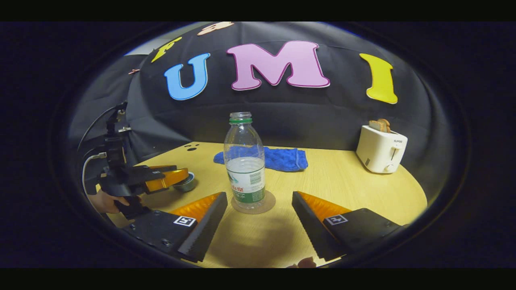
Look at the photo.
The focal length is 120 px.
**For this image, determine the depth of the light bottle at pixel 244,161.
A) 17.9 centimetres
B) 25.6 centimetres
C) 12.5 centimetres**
A

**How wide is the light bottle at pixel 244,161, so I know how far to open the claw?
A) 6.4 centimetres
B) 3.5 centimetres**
A

